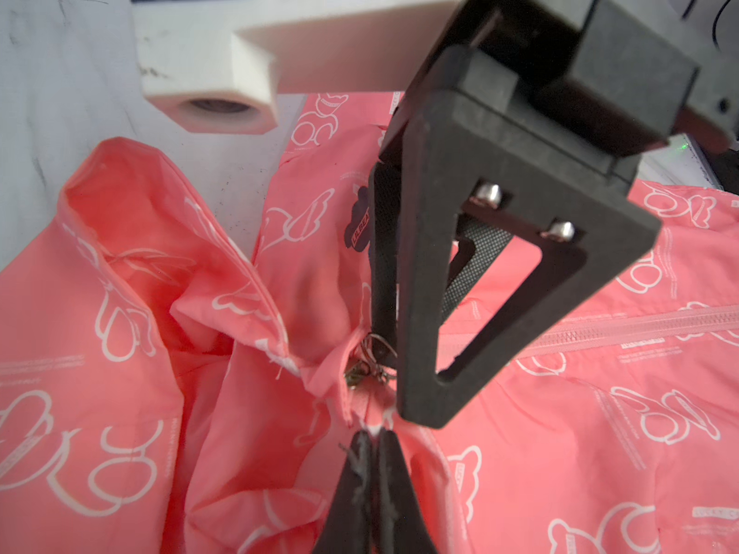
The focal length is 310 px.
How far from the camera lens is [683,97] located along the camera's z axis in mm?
65

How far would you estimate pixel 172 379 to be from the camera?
0.160 meters

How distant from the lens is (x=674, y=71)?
6.4 cm

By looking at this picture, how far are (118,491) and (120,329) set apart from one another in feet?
0.223

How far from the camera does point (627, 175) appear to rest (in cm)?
7.9

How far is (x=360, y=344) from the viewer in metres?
0.120

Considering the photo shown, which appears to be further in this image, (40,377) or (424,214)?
(40,377)

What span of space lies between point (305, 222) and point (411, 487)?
15.6 centimetres

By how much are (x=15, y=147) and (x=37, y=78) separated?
0.072 meters

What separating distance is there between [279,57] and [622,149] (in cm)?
9.7

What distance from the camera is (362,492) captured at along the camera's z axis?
7.0 cm

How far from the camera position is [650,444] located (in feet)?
0.514

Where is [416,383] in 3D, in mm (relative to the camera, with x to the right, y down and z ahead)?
(14, 30, 93)

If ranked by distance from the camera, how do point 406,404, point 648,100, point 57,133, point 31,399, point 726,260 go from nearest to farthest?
point 648,100 < point 406,404 < point 31,399 < point 726,260 < point 57,133

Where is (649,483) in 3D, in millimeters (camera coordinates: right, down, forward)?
(138, 95, 148)

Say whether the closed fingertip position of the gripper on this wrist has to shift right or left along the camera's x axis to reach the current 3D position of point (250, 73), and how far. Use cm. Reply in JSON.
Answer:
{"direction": "left", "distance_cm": 3.7}

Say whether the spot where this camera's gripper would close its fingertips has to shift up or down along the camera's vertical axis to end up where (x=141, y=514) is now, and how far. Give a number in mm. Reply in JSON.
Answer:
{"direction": "down", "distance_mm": 41}

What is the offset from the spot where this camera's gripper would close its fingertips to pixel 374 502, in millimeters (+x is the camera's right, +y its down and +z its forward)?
(-3, -2, -25)

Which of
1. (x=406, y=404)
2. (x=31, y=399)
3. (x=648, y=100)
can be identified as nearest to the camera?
(x=648, y=100)

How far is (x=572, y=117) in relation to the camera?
7.1cm

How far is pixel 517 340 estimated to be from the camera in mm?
90

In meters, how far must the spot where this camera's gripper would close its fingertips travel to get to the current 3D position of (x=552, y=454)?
0.118

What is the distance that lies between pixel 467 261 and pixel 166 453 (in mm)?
154

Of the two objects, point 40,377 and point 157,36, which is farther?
point 40,377

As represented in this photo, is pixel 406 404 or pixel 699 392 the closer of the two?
pixel 406 404

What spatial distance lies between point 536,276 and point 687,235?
0.797 ft

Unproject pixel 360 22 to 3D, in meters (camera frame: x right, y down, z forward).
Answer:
(-0.002, -0.067, 0.086)
